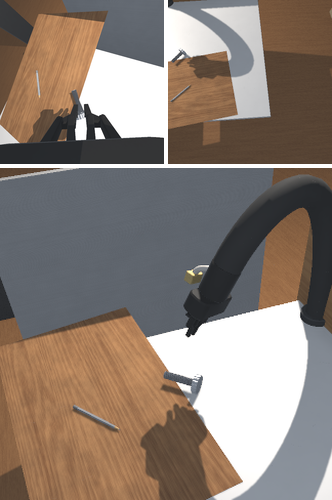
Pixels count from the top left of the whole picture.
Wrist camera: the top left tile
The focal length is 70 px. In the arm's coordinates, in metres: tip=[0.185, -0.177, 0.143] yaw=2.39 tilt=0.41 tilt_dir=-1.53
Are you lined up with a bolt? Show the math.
Bolt: at (80, 107)
Where the gripper would land: (92, 98)
Error right in the image ≈ -0.038 m
Error up in the image ≈ -0.023 m
Image right, in the arm's axes = (cos(yaw), sin(yaw)) = (cos(2.39), sin(2.39)) = (-0.731, 0.683)
Image up, in the arm's axes = (-sin(yaw), cos(yaw)) = (-0.683, -0.731)
Move = error right * image right + error up * image up = -0.038 * (-0.731, 0.683) + (-0.023) * (-0.683, -0.731) = (0.043, -0.009) m
Goal = tip + move = (0.185, -0.177) + (0.043, -0.009) = (0.228, -0.186) m
Length of the move = sqrt(0.043^2 + (-0.009)^2) = 0.044 m
Lined up (within 0.02 m)? 0.044 >= 0.02, so no
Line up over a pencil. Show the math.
Pencil: at (38, 83)
Where the gripper would land: (92, 98)
Error right in the image ≈ -0.252 m
Error up in the image ≈ 0.071 m
Image right, in the arm's axes = (cos(yaw), sin(yaw)) = (cos(2.39), sin(2.39)) = (-0.731, 0.683)
Image up, in the arm's axes = (-sin(yaw), cos(yaw)) = (-0.683, -0.731)
Move = error right * image right + error up * image up = -0.252 * (-0.731, 0.683) + 0.071 * (-0.683, -0.731) = (0.136, -0.224) m
Goal = tip + move = (0.185, -0.177) + (0.136, -0.224) = (0.321, -0.401) m
Length of the move = sqrt(0.136^2 + (-0.224)^2) = 0.262 m
Lined up before moving (within 0.02 m)? 0.262 >= 0.02, so no
